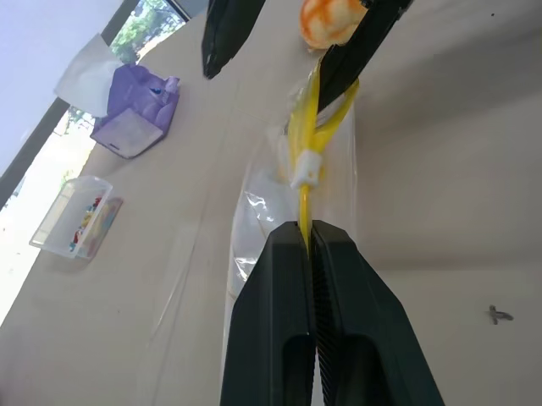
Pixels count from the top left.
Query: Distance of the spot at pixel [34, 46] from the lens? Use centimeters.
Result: 69
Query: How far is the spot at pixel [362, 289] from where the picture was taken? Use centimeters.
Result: 7
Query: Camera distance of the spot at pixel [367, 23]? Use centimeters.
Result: 13
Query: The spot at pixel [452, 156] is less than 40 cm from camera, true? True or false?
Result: True.
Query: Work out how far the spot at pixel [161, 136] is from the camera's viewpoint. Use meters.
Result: 0.42
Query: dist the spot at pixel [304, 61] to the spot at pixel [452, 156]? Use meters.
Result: 0.18
